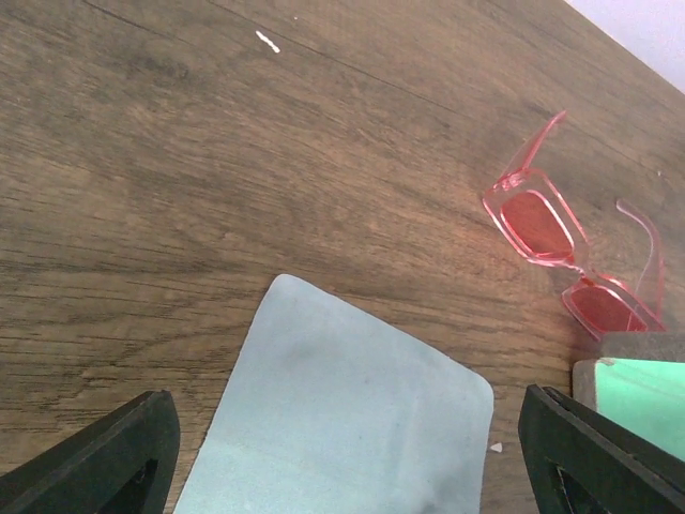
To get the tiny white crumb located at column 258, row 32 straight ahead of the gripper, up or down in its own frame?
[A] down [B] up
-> B
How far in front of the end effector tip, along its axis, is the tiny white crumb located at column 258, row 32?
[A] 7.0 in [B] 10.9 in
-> A
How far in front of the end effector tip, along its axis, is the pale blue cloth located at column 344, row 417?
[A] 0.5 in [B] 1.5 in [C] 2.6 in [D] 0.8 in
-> C
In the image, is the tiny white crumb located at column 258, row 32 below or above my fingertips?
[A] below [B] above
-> B
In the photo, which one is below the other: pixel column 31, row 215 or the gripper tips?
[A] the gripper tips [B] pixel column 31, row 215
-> A
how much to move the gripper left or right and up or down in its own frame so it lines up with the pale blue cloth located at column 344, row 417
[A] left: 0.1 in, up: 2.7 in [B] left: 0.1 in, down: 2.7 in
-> B
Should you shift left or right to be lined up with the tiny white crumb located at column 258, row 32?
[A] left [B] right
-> A
